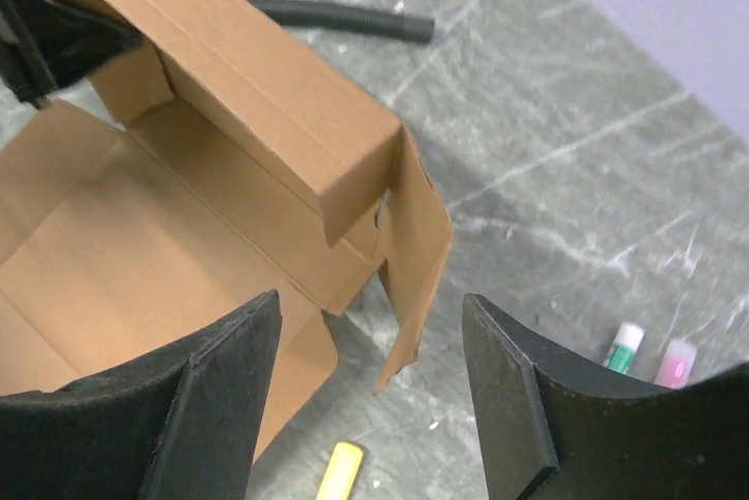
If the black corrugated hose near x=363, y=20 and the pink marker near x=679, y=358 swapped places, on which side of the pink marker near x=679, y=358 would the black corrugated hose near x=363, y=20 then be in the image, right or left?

right

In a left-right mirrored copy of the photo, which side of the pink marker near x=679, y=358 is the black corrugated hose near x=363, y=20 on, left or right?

right

